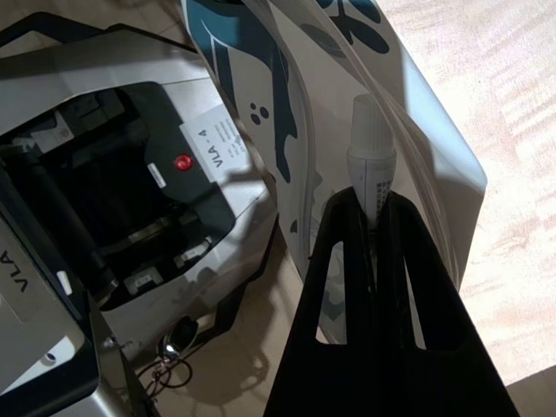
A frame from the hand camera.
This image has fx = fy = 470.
1. If you measured straight from point (35, 16) to point (55, 103) with a ruler, what would you get (mm)?
146
2. Could you estimate how far point (55, 103) is from the camera (mm)?
798
3. Based on this photo, what's the distance between point (59, 330) and point (26, 108) (mm)?
527
4. How far is point (35, 16) from me, looking through this camera (mm)?
807
5. How much distance separates the camera from point (50, 330) (mm)?
385
6. farther from camera: point (536, 41) than point (59, 330)? Yes or no?
No
